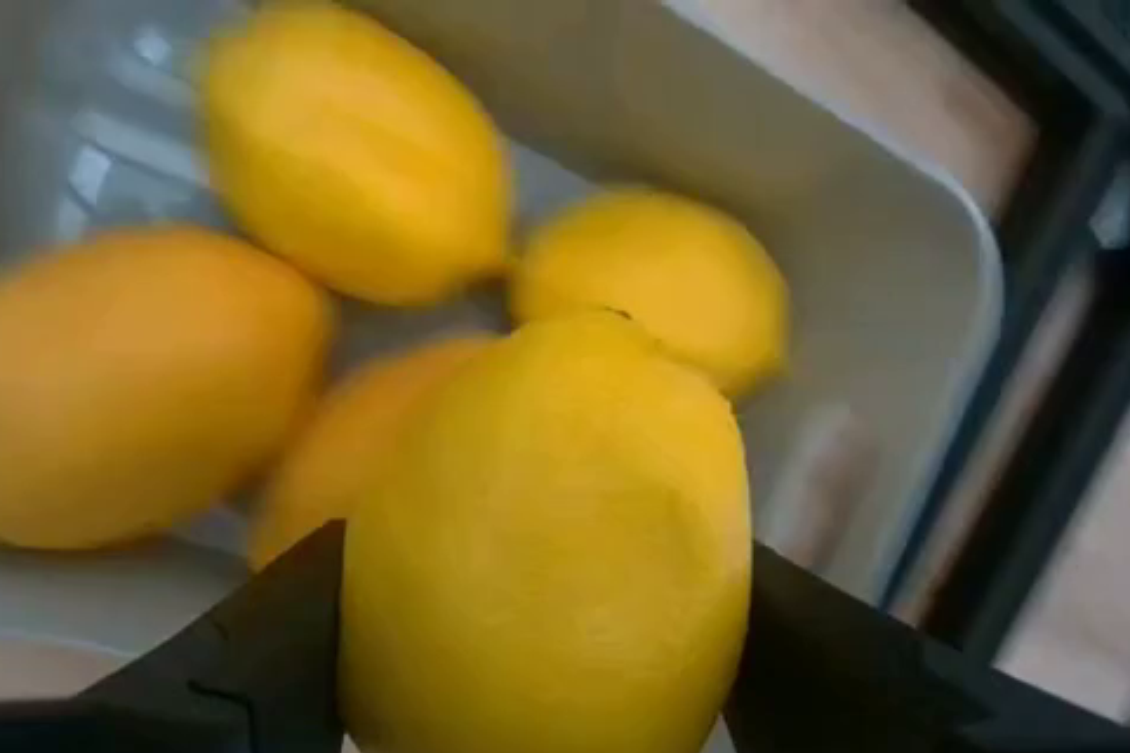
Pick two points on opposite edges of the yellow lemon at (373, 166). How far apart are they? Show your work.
Physical size ≈ 6.6 cm
Opposite edges: (205, 61), (504, 248)
Size in pixels = √((504 − 205)² + (248 − 61)²) = 353 px
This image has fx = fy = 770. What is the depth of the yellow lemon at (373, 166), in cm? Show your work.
Distance = focal length × physical size / size in pixels = 770 × 6.6 / 353 = 14.4 cm
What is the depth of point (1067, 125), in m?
0.229
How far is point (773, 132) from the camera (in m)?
0.147
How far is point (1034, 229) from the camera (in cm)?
22.9
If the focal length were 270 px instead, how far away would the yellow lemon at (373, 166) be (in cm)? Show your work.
Distance = focal length × physical size / size in pixels = 270 × 6.6 / 353 = 5.0 cm
